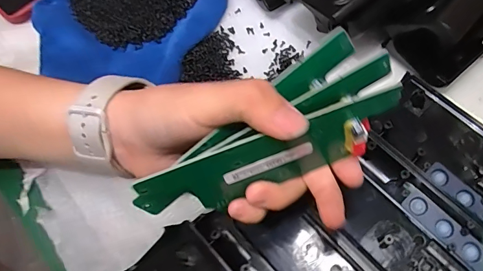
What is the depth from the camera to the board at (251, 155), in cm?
20.3
